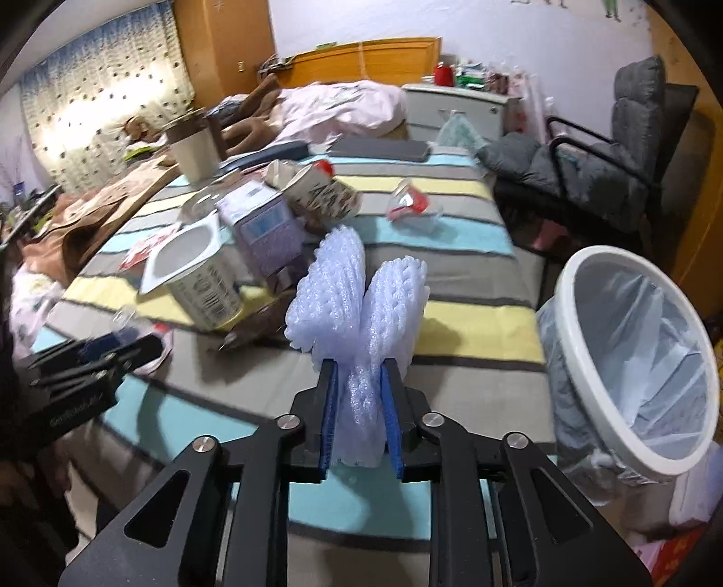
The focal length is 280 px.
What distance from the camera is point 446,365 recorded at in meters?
0.149

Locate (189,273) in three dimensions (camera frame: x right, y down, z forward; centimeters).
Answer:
(-9.7, -1.5, 14.3)

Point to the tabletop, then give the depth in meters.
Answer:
(475, 315), 0.170 meters

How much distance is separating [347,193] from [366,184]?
0.105m

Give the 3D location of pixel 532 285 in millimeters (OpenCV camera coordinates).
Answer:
(623, -49, 831)

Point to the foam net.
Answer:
[357,288]

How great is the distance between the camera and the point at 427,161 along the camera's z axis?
360 millimetres

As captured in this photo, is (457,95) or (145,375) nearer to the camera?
(145,375)

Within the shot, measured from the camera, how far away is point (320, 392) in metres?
0.092

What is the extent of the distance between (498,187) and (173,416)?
2.294 feet

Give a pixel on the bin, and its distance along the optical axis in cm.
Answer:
(588, 361), 12.6 cm

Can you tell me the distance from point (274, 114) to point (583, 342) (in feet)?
4.964

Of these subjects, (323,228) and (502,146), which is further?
(502,146)

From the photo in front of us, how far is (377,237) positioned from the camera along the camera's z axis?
9.29 inches

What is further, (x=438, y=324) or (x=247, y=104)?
(x=247, y=104)

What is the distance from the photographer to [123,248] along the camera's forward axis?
0.302 meters

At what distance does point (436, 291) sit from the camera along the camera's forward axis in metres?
0.188

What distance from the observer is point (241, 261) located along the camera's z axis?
235 mm

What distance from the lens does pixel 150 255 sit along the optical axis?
0.163 meters

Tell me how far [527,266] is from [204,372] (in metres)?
1.065
